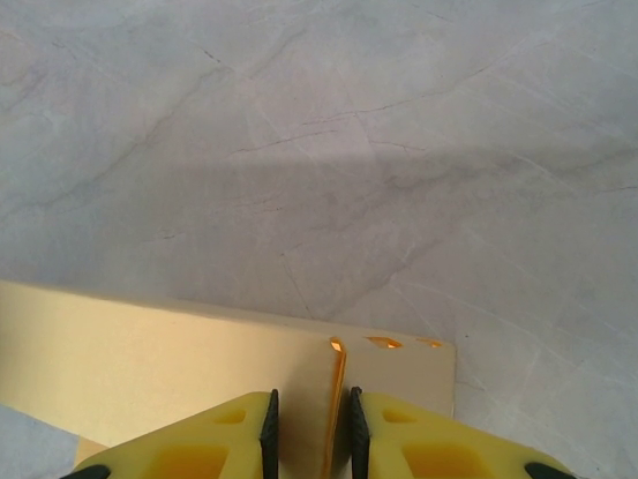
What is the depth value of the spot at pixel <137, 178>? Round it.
About 29 centimeters from the camera.
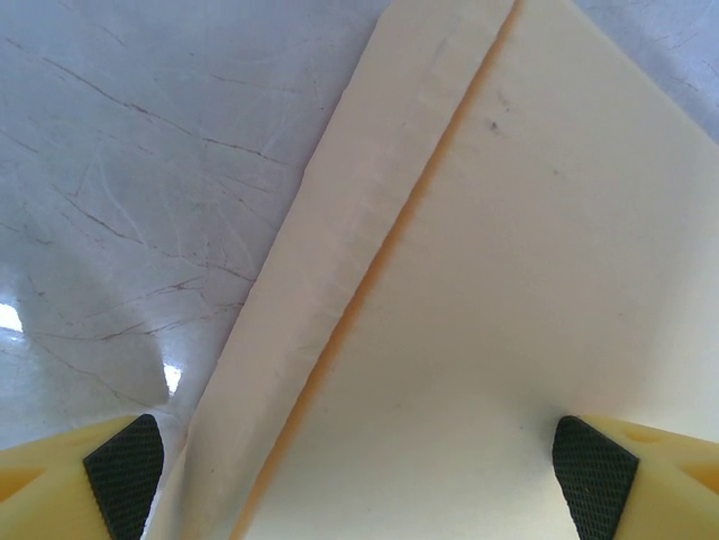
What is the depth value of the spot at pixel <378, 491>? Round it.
About 10 centimeters from the camera.
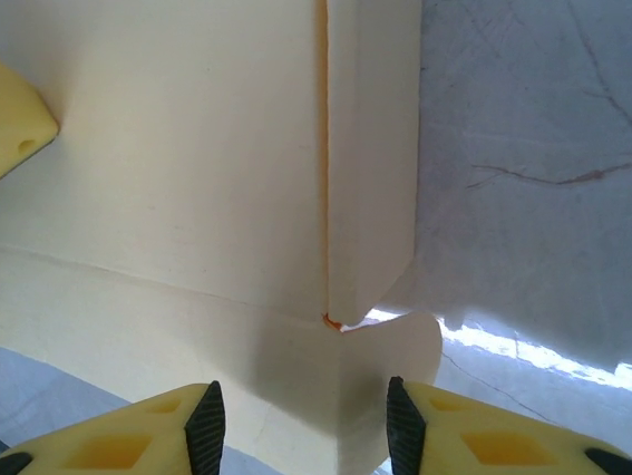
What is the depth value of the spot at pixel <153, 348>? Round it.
About 12 centimeters from the camera.
